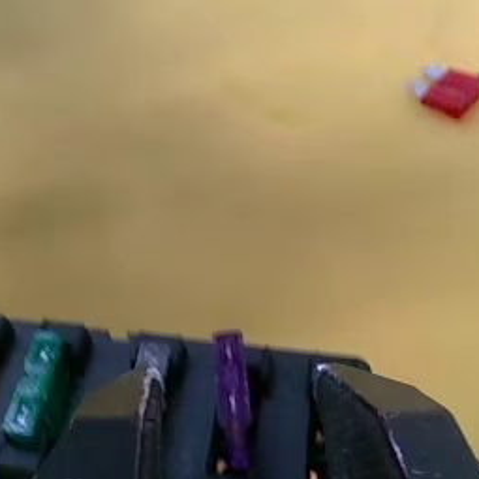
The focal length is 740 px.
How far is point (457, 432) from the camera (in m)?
0.07
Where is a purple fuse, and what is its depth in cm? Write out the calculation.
Pixel: (235, 417)
Edges: (231, 331), (235, 470)
Span in pixels = √((235 - 231)² + (470 - 331)²) = 139 px
Real span ≈ 2.3 cm
Depth = focal length × real span / span in pixels = 740 × 2.3 / 139 = 12.2 cm
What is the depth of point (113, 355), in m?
0.13
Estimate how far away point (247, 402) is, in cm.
11.7
